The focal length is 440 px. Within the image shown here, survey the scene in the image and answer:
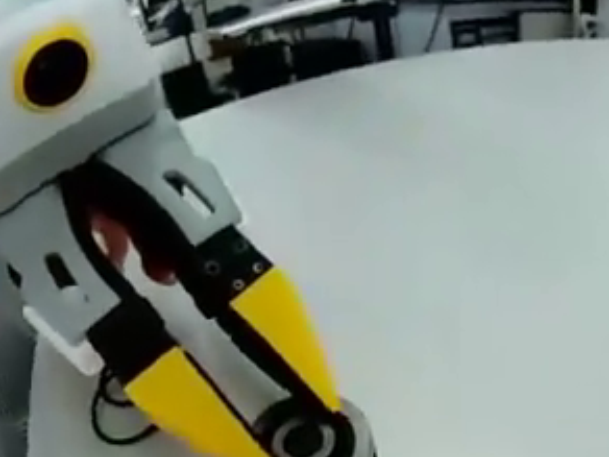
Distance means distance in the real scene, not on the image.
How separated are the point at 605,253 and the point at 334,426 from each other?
17.0cm

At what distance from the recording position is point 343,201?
28.5 cm

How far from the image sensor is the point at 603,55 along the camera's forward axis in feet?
2.06

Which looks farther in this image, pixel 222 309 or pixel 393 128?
pixel 393 128

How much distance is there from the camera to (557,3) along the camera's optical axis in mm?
1829

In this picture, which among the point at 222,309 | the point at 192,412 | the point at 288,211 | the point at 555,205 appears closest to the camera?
the point at 192,412

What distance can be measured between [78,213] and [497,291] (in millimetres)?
177

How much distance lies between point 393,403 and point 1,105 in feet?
0.52

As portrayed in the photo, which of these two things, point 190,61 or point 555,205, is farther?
point 190,61

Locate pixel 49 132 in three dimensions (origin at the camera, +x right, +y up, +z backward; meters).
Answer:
(-0.071, 0.028, -0.106)

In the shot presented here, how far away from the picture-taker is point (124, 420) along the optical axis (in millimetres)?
167

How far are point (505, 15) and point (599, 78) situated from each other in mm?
1691

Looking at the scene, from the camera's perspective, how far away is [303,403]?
0.14 m

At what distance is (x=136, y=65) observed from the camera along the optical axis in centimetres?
11.7

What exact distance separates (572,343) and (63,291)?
188mm

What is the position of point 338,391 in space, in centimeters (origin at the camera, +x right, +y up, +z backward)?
(1.2, -6.2, -16.0)

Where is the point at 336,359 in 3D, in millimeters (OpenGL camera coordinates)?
(13, -53, -173)

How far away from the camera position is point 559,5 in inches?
71.75

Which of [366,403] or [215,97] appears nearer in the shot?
[366,403]

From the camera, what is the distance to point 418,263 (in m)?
0.21

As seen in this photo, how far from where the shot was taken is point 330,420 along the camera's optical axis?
5.01 inches

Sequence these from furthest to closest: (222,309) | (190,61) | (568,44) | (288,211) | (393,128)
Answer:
(190,61), (568,44), (393,128), (288,211), (222,309)

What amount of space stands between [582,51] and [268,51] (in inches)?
116.07
